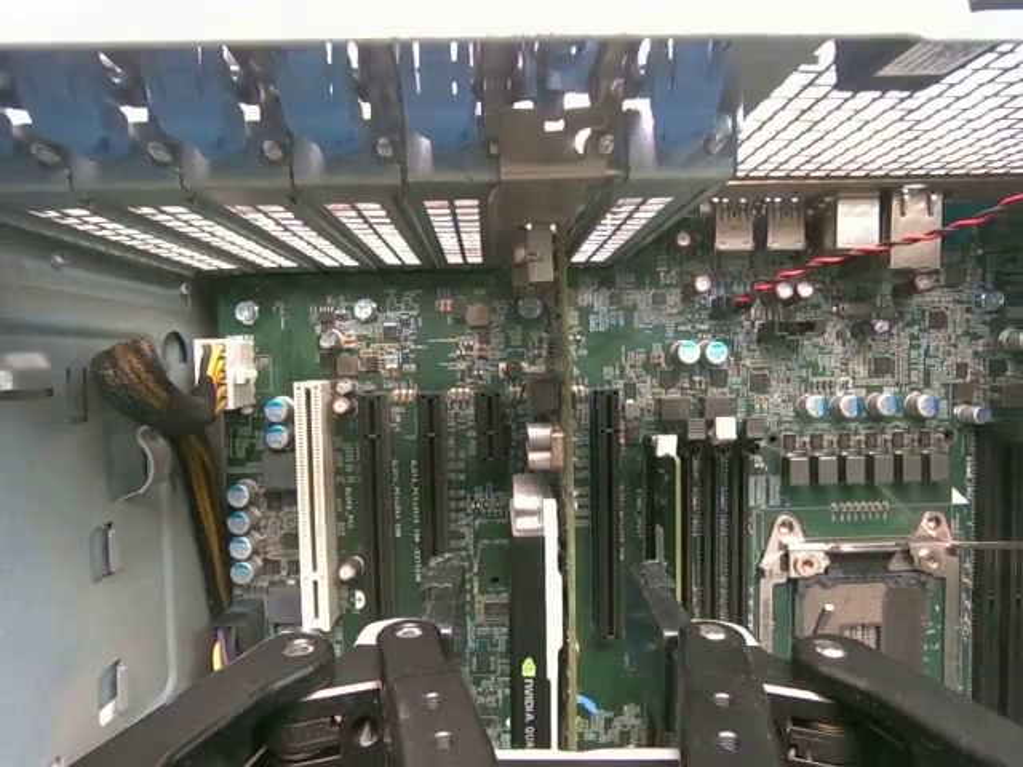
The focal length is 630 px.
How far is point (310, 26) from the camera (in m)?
0.075
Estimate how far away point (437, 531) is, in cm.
22.6
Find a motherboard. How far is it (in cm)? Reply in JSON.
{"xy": [776, 448], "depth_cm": 22.9}
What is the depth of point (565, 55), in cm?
10.3
